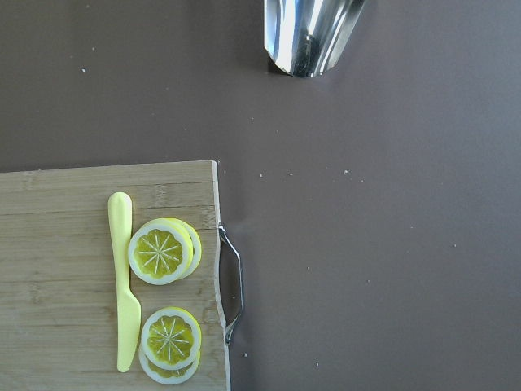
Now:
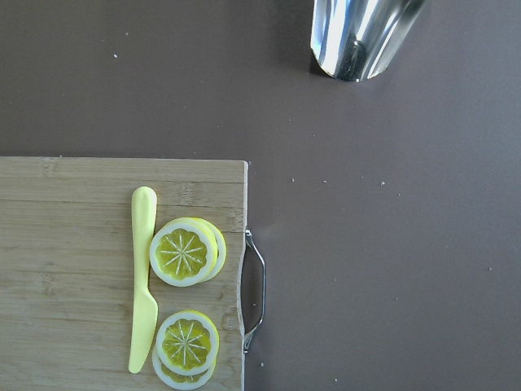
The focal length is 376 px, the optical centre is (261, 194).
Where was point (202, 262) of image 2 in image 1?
[178, 260]
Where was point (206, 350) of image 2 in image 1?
[189, 344]
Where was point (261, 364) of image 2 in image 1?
[245, 354]
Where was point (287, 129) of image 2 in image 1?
[252, 127]
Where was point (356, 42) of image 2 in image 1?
[309, 37]
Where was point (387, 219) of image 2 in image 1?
[353, 205]
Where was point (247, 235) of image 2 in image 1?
[220, 230]
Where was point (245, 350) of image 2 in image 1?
[227, 342]
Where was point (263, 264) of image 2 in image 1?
[238, 257]
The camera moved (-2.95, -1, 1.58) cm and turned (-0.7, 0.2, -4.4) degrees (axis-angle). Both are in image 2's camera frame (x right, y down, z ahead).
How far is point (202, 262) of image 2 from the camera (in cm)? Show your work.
Match in image 1: (178, 260)
Lens distortion: small
Corrected for the turn = (178, 260) rotated by (0.7, -0.2, 4.4) degrees = (172, 249)
Shift in x = 172 - 202 = -30 px
Pixels from centre = 172 - 261 = -89 px
Depth = (focal length · move right - pixels from centre · move ahead) / shift = (376 · (-2.95) - (-89) · 1.58) / (-30) = (-1109.2 - (-140.62)) / (-30) = -968.58 / (-30) = 32.3 cm
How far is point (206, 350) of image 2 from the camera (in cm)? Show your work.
Match in image 1: (189, 344)
Lens distortion: small
Corrected for the turn = (189, 344) rotated by (0.7, -0.2, 4.4) degrees = (177, 333)
Shift in x = 177 - 206 = -29 px
Pixels from centre = 177 - 261 = -84 px
Depth = (focal length · move right - pixels from centre · move ahead) / shift = (376 · (-2.95) - (-84) · 1.58) / (-29) = (-1109.2 - (-132.72)) / (-29) = -976.48 / (-29) = 33.7 cm
